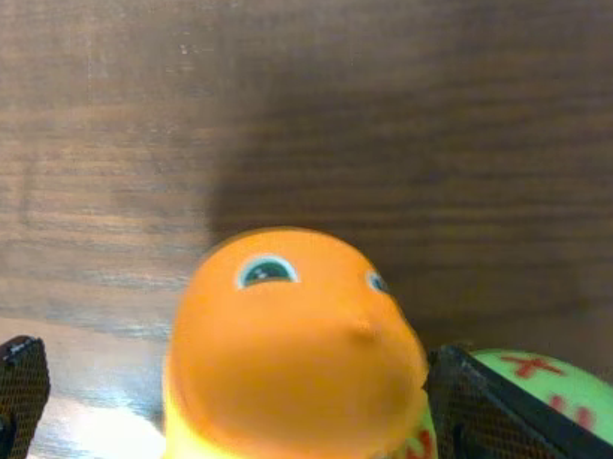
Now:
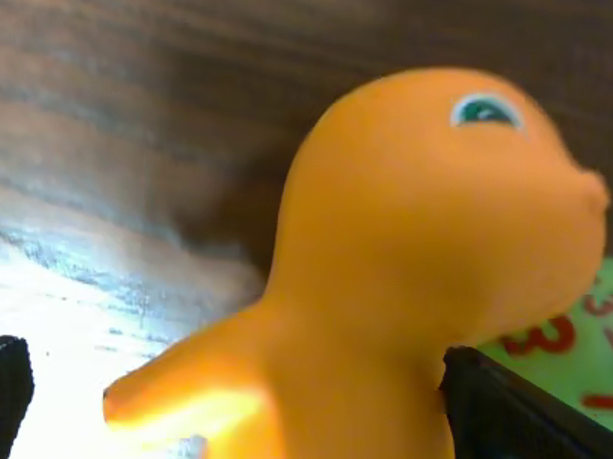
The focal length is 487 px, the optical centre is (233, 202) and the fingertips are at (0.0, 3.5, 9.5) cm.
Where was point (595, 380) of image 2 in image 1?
out of view
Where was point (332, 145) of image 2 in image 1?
[183, 316]
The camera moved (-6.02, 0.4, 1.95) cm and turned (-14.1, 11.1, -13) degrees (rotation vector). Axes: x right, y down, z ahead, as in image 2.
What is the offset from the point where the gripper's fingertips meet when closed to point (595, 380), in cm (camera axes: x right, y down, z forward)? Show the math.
Same point in image 1: out of view, so can't triangulate
Depth ≈ 9.9 cm
Right of the camera ≈ 7.5 cm
Down from the camera ≈ 3.7 cm
Offset = (right, down, depth) - fingertips = (7.5, 3.7, 9.9) - (0.0, 3.5, 9.5) = (7.5, 0.2, 0.4) cm
Between the fingers? no
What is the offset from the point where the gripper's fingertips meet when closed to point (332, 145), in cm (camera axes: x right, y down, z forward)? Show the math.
Same point in image 1: (183, 316)
Lens distortion: small
With the camera's turn undone = (183, 316) rotated by (14.1, -11.1, 13) degrees = (76, 172)
Parallax in x = 76 - 332 = -256 px
Pixels from centre = 76 - 233 = -157 px
Depth = (focal length × move right - pixels from centre × move ahead) / parallax = (487 × (-6.02) - (-157) × 1.95) / (-256) = (-2931.74 - (-306.15)) / (-256) = -2625.59 / (-256) = 10.3 cm
Right of the camera = (x - centre x) × depth / focal length = (332 - 233) × 10.3 / 487 = 2.1 cm
Down from the camera = (y - centre y) × depth / focal length = (145 - 202) × 10.3 / 487 = -1.2 cm
Offset = (right, down, depth) - fingertips = (2.1, -1.2, 10.3) - (0.0, 3.5, 9.5) = (2.1, -4.7, 0.8) cm
Between the fingers? no
